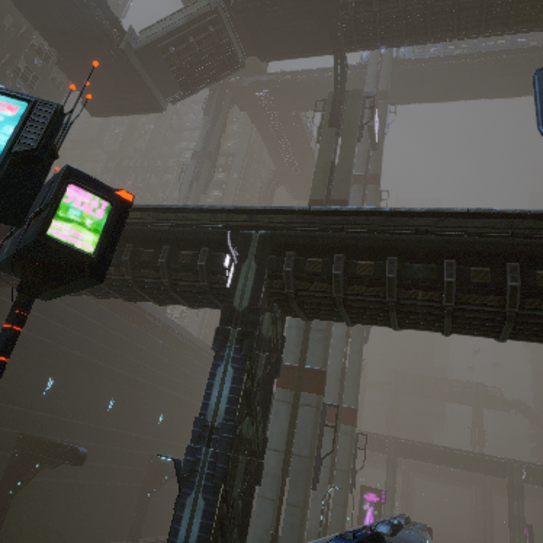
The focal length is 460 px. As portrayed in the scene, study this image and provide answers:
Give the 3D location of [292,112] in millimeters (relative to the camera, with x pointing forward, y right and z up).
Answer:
(51639, 2369, 18323)

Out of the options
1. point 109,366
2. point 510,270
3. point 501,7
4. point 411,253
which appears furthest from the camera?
point 109,366

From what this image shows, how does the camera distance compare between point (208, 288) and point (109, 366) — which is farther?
point (109, 366)

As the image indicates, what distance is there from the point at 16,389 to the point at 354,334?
20.6 metres

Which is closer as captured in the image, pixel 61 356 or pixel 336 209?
pixel 336 209

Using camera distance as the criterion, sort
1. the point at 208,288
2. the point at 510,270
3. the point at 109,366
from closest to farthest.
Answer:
the point at 510,270 → the point at 208,288 → the point at 109,366

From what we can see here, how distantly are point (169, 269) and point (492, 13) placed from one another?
2091 cm

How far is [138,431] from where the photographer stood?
3129 centimetres

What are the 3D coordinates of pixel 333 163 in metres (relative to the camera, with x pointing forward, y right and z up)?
(25.86, 3.45, 6.19)

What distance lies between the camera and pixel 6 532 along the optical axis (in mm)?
22049

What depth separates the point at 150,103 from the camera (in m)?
30.0

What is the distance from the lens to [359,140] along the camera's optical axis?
26.5 metres

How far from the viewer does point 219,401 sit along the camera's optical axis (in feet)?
40.6

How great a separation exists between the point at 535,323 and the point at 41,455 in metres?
20.2

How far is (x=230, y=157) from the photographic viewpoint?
68760 mm

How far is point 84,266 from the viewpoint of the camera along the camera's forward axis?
263 inches

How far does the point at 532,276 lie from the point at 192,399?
103 feet

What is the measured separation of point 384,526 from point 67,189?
1412 centimetres

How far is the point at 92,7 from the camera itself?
24.5 m

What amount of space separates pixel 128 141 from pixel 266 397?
236 feet

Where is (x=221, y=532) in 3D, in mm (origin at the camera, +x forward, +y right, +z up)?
(12050, -1254, -6284)

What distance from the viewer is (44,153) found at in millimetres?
5328

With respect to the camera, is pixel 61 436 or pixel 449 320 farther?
pixel 61 436
